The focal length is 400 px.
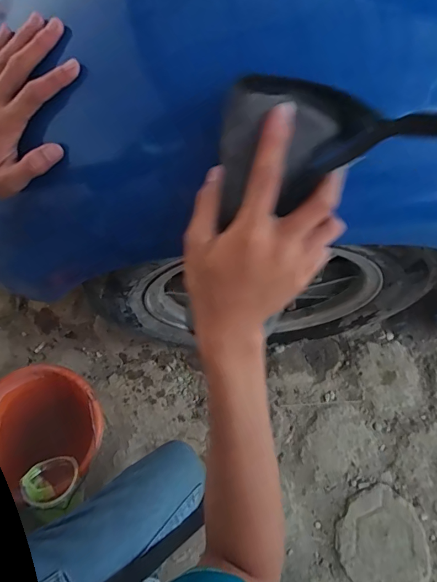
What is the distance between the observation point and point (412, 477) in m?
0.883

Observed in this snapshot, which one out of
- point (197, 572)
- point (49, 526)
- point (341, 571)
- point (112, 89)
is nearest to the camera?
point (197, 572)

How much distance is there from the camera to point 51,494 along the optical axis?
691 mm

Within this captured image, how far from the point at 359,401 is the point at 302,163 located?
804mm

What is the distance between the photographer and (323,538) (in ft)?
2.749

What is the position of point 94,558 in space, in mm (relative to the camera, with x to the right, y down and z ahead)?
(-175, 376, 561)

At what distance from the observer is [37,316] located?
0.992 metres

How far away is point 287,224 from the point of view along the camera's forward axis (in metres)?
0.295

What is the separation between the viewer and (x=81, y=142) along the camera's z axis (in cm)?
43.3

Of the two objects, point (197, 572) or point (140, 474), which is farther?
point (140, 474)

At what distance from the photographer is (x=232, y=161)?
290mm

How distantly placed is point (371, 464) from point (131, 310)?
2.097 ft

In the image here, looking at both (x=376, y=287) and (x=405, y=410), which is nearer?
(x=376, y=287)

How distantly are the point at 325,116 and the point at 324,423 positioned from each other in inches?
31.29

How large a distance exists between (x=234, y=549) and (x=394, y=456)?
69.1cm

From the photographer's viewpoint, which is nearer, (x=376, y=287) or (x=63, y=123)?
(x=63, y=123)

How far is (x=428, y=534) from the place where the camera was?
846 millimetres

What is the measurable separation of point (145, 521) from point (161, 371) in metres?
0.388

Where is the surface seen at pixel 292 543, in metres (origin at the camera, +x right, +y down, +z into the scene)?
(0.154, 0.528, 0.834)

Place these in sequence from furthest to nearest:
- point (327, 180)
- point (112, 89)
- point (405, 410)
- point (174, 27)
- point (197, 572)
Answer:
1. point (405, 410)
2. point (112, 89)
3. point (174, 27)
4. point (197, 572)
5. point (327, 180)

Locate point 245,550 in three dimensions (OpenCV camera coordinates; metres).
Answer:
(0.024, 0.228, 0.349)

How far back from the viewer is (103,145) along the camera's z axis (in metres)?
0.430

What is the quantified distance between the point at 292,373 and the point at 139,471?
0.447m
